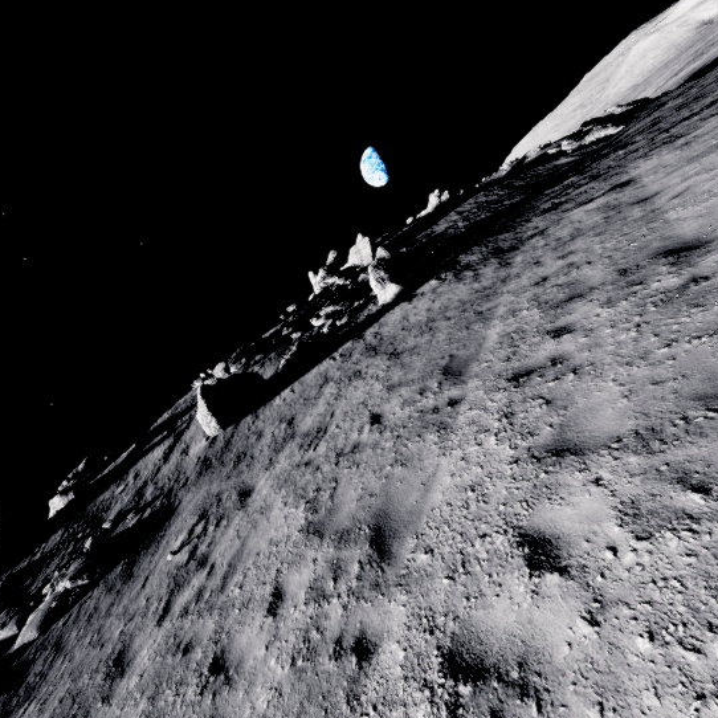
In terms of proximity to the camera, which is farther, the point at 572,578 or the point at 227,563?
the point at 227,563

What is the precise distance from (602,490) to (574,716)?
5.36ft

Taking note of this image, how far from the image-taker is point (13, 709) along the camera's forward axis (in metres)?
9.41

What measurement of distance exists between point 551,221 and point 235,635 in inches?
566

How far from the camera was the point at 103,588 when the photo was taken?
38.7 ft

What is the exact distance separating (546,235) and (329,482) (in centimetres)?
1016

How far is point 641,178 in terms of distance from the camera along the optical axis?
1115 centimetres

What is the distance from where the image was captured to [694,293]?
4.92 metres

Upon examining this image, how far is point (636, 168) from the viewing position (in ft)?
41.0

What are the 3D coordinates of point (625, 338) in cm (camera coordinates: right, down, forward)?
(320, -25, 516)

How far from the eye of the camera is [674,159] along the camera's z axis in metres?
10.4

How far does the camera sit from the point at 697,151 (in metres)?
9.63

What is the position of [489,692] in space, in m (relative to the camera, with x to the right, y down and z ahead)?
(0.86, 2.21, 2.87)

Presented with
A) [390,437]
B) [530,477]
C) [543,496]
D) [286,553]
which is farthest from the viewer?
[390,437]

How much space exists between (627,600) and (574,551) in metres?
0.58

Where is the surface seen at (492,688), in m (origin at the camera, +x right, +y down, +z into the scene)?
(0.88, 2.19, 2.87)

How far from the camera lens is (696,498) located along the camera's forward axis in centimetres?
287

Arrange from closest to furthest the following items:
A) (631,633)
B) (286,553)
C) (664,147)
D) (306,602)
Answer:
1. (631,633)
2. (306,602)
3. (286,553)
4. (664,147)

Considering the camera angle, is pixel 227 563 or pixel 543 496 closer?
pixel 543 496

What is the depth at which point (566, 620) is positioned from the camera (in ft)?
9.40

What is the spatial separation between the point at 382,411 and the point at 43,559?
16.7m

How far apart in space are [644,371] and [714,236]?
2.85 m

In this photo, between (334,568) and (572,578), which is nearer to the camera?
(572,578)
